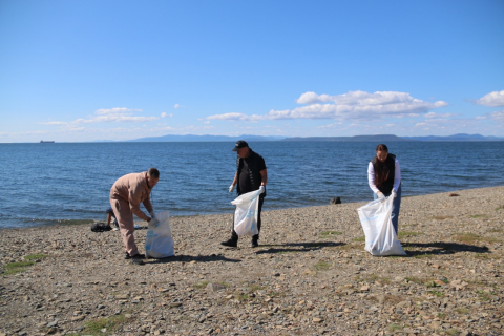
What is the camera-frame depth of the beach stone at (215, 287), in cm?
569.9
